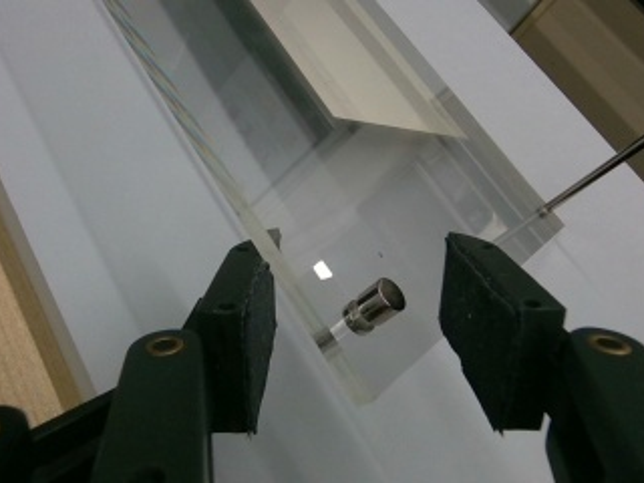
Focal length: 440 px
The distance between the lens and the spot at (1, 176) is 121 millimeters.
When the spot at (624, 143) and the spot at (222, 284) are compared by distance to the camera, the closer is the spot at (222, 284).
Of the pair the spot at (413, 25) and the spot at (41, 391), the one farther out is the spot at (413, 25).
The spot at (7, 103) lies at a distance from the spot at (41, 391) of about 88 millimeters.
The distance between the lens and the spot at (7, 103) is 134 millimeters.
The camera is separated from the spot at (5, 143) by 127 millimeters.
